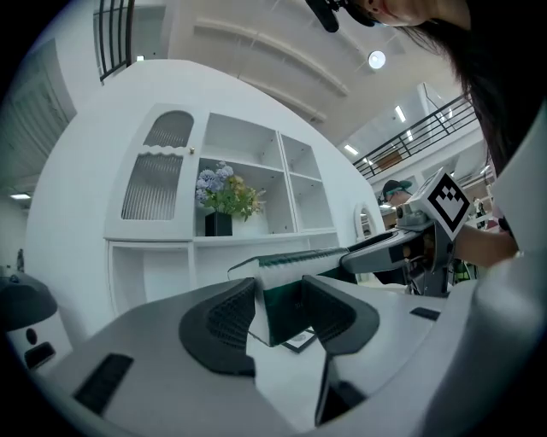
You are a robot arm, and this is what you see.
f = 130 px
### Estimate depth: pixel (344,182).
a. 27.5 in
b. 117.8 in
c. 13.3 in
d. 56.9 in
d. 56.9 in

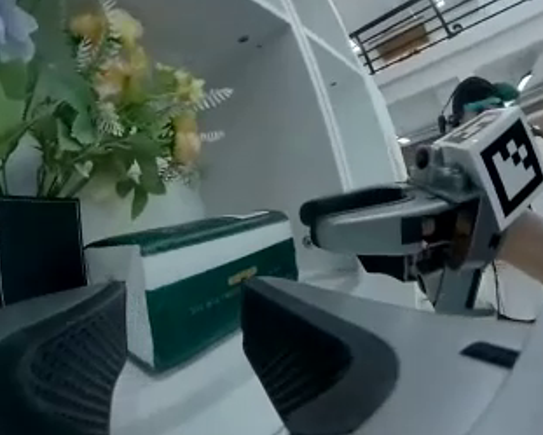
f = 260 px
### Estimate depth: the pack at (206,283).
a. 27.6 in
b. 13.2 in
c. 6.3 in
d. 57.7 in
c. 6.3 in

